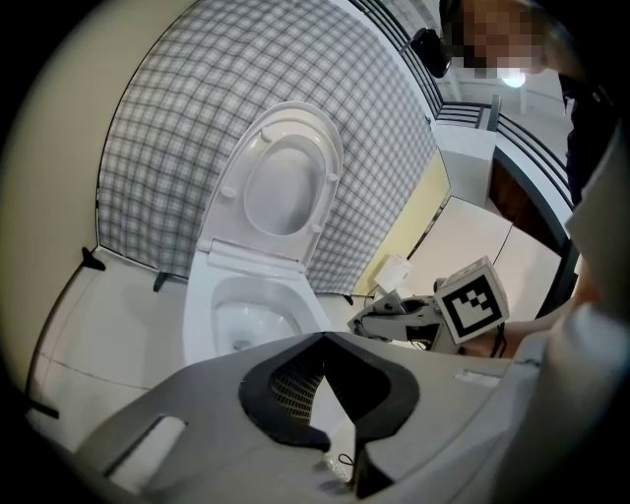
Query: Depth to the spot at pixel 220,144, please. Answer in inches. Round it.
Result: The range from the camera to the spot at pixel 220,144 is 17 inches.
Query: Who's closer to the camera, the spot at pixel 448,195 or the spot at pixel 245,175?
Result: Of the spot at pixel 245,175 and the spot at pixel 448,195, the one nearer the lens is the spot at pixel 245,175.
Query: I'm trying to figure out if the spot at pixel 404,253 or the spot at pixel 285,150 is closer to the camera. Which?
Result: Of the spot at pixel 404,253 and the spot at pixel 285,150, the camera is closer to the spot at pixel 285,150.
